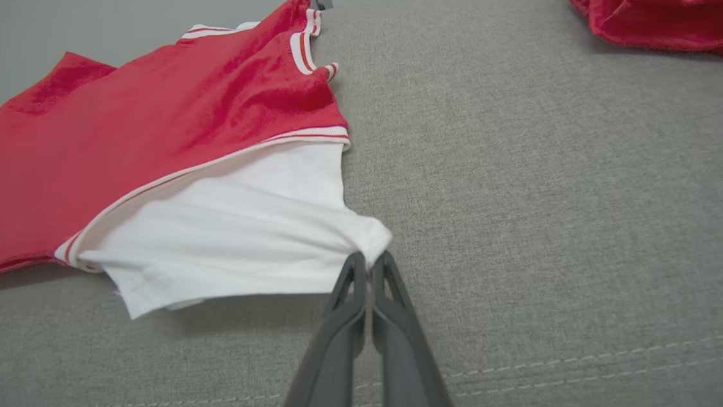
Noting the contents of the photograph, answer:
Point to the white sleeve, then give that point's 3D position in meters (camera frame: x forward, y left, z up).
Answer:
(243, 227), at (0.145, 0.054, -0.011)

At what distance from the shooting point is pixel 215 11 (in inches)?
26.87

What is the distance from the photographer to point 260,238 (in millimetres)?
140

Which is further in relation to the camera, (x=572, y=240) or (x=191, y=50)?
(x=191, y=50)

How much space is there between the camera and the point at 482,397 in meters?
0.097

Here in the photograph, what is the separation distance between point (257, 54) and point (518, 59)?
19.5 centimetres

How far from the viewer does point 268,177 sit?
0.171 m

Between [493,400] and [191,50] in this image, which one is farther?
[191,50]

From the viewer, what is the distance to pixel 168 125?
22.4 cm

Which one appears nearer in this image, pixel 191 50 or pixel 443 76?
pixel 443 76

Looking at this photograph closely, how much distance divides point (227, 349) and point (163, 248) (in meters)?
0.059

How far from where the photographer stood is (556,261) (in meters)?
0.123

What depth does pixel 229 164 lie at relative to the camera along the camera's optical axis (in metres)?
0.181

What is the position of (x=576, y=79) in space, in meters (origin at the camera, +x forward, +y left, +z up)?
(0.190, -0.128, 0.073)

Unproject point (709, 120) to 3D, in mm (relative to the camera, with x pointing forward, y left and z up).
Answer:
(152, -174, 42)

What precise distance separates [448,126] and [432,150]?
0.021m

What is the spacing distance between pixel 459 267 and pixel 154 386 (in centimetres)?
13.1

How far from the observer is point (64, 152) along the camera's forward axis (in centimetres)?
23.5
